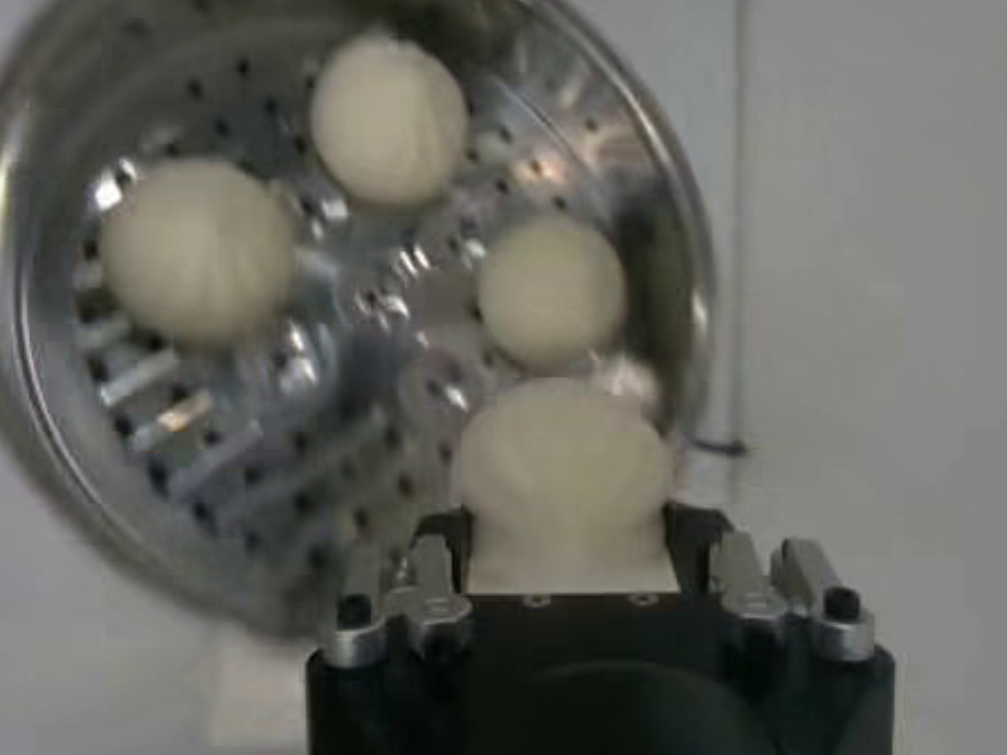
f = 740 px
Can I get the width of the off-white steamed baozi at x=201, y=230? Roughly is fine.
About 72 mm across.
